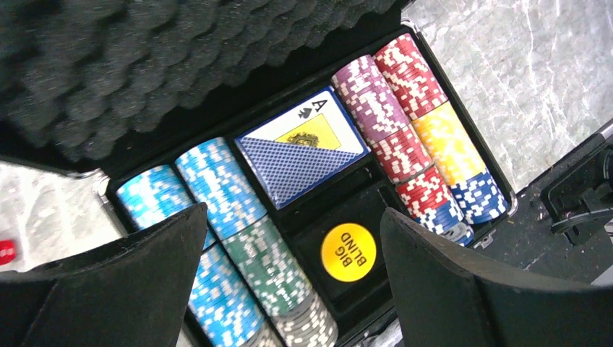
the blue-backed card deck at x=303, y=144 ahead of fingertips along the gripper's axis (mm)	96
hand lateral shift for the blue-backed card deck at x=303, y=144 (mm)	right by 4
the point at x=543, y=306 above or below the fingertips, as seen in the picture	below
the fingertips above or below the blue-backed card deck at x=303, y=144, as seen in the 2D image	below
